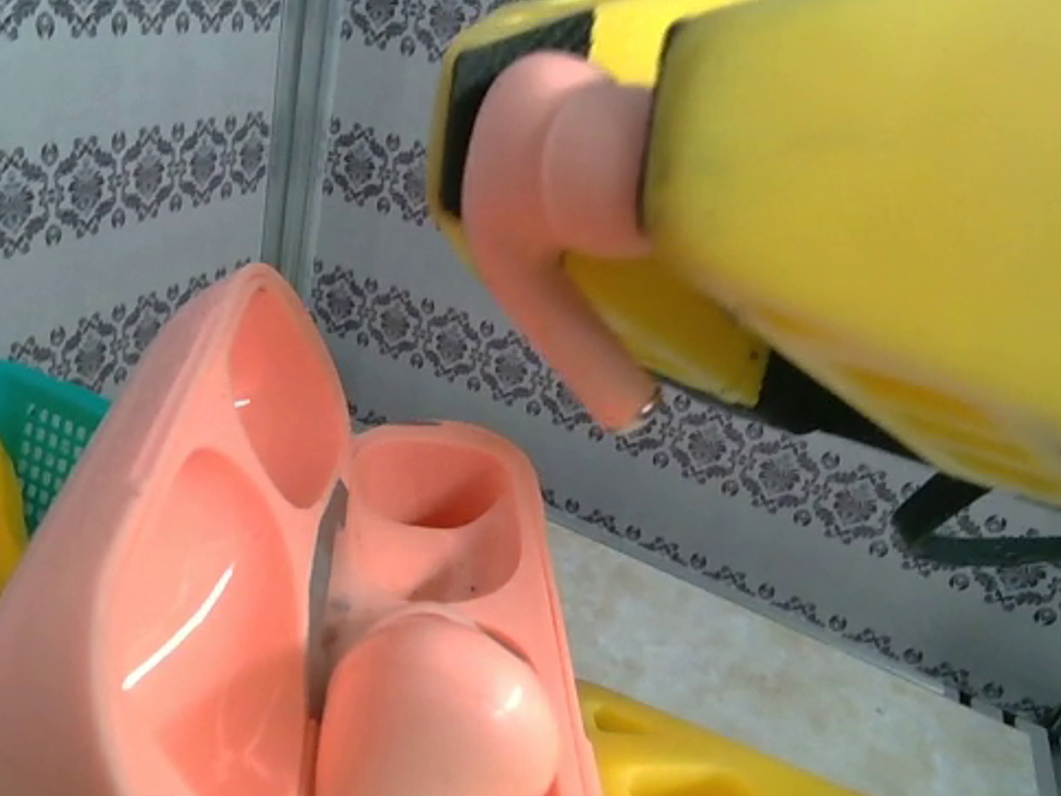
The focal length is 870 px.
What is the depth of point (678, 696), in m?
0.56
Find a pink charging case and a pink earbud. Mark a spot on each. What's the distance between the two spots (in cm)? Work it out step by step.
Pink charging case: pixel (143, 733), depth ~ 5.0 cm
Pink earbud: pixel (439, 733), depth ~ 5.4 cm
Gap across the image ~ 1.7 cm
Depth gap = 5.4 - 5.0 = 0.4 cm
Total distance = sqrt(gap across the image**2 + depth gap**2) = sqrt(1.7**2 + 0.4**2) = 1.7 cm
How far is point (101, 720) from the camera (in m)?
0.04
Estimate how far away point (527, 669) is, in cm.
5.6
